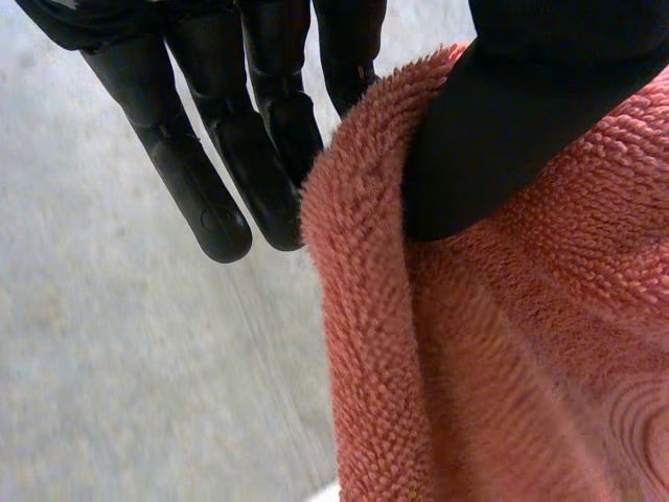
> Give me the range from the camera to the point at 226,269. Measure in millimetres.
654 millimetres, roughly.
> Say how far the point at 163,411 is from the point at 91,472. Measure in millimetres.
They're about 108 millimetres apart.
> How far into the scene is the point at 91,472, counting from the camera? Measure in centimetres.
The camera is 53.0 centimetres from the point at 91,472.
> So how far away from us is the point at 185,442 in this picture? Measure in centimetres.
I'd say 58.1 centimetres.
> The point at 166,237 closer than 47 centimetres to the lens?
No.
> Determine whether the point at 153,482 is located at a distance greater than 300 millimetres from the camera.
Yes.
